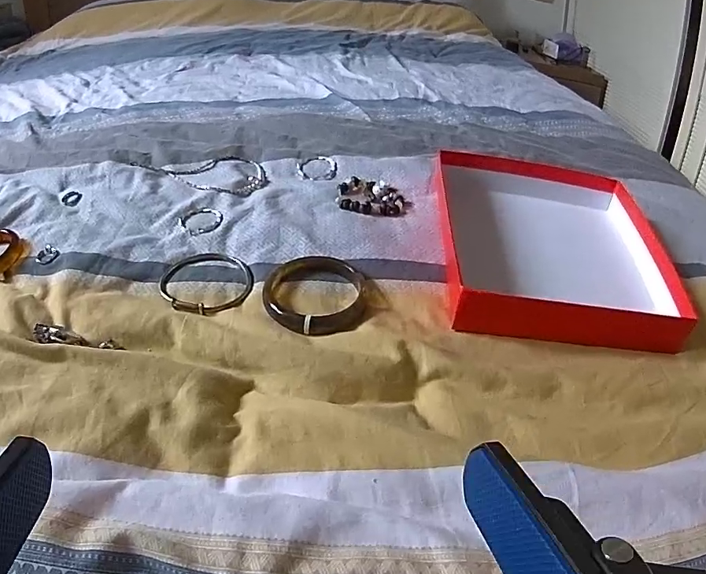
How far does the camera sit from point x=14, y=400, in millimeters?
about 237 mm
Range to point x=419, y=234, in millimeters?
about 414 mm
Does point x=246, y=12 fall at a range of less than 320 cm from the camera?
yes
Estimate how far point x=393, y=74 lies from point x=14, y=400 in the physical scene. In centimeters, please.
about 83 cm
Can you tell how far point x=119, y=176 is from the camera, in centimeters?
about 47 cm
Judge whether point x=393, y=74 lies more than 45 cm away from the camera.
yes
